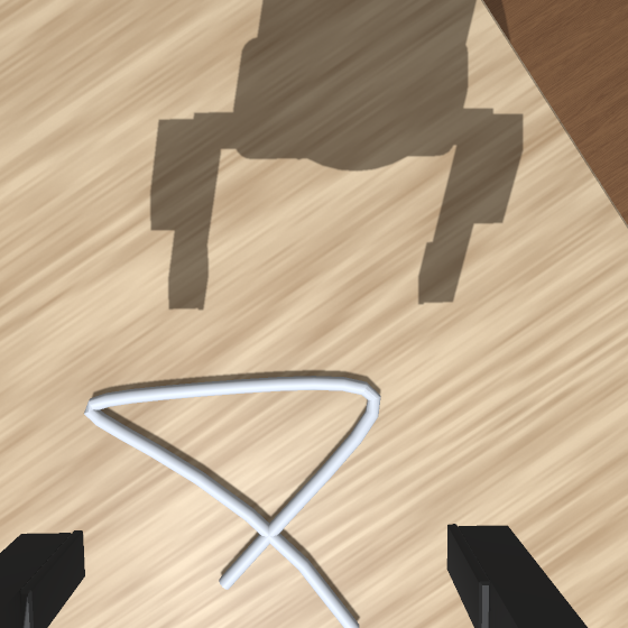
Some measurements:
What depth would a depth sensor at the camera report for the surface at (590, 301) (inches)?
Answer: It's 9.2 inches away.
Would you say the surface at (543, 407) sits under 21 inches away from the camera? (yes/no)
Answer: Yes
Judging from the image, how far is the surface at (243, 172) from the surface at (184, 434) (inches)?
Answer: I get 4.5 inches.
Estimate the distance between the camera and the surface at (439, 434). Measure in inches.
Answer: Estimated at 9.2 inches.
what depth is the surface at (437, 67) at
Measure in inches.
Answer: 9.0 inches or so.
